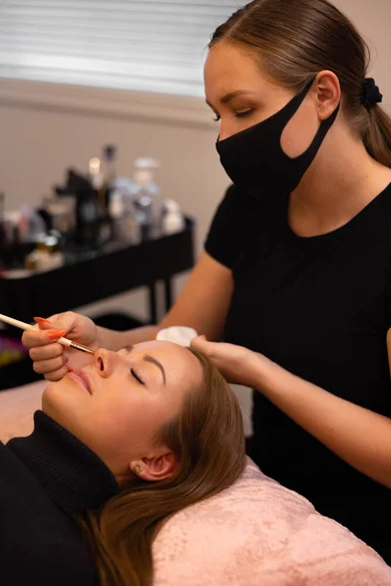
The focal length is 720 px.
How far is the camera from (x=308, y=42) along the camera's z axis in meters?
1.14

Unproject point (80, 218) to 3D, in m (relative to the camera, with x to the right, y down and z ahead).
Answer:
(-0.33, -0.21, 2.07)

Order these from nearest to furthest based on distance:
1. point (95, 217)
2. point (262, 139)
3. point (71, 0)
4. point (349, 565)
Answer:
point (349, 565) < point (262, 139) < point (95, 217) < point (71, 0)

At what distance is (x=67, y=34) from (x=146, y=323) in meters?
1.11

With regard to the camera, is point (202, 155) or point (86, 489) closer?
point (86, 489)

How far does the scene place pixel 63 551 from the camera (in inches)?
36.1

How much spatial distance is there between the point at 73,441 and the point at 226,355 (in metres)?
0.29

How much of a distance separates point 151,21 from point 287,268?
1.44m

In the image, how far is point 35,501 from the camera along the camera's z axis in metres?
0.99

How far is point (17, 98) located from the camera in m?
2.88

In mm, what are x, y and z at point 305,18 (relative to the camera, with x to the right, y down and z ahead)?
(173, -432, 1140)

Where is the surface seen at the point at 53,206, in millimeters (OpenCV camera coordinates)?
(-409, -250, 2081)

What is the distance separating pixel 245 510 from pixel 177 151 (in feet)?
5.56

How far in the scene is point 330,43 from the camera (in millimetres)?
1153

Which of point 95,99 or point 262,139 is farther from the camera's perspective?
point 95,99

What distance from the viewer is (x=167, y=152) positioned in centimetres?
255

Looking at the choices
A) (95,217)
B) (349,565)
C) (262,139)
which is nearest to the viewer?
(349,565)

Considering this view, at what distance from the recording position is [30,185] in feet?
9.90

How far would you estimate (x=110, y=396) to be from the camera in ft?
3.59

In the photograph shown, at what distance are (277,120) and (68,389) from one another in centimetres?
53

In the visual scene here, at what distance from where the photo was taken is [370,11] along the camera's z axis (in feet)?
5.79

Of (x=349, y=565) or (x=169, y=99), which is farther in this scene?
(x=169, y=99)

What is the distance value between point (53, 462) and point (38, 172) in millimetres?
2109
